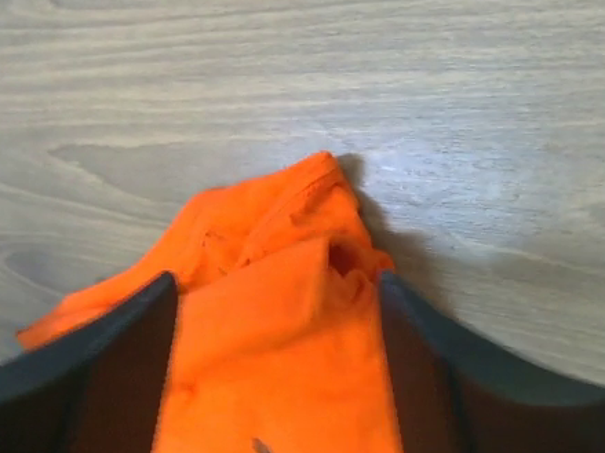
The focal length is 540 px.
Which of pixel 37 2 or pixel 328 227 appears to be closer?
pixel 328 227

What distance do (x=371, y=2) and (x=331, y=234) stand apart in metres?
0.100

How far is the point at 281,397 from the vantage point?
0.735 ft

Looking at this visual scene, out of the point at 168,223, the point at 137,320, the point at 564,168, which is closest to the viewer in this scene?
the point at 137,320

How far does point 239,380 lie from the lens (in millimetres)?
231

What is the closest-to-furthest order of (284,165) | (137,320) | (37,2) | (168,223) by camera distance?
(137,320) → (284,165) → (168,223) → (37,2)

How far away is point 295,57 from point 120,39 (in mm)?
116

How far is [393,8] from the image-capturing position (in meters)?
0.215

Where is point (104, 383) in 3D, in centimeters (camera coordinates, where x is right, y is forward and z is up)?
(-3.5, 9.4, -2.7)

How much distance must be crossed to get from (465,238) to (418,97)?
5.9cm

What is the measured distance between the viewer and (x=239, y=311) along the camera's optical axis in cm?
20.8

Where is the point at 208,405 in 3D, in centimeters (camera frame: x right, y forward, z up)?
(-4.2, 24.2, -8.0)

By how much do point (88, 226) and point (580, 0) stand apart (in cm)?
27.1

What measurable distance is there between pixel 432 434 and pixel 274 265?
112mm

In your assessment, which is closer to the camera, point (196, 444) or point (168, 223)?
point (196, 444)

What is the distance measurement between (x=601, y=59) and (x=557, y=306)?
8.6 cm

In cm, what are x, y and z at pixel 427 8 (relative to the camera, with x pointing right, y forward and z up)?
(4.9, 20.9, 8.5)

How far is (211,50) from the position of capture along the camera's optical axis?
0.264 metres

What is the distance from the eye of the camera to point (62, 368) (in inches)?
3.27

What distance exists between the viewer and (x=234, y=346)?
21.2 centimetres

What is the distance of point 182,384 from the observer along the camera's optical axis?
9.58 inches

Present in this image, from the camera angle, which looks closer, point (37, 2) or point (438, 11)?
point (438, 11)

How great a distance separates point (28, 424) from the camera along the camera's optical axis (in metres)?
0.069
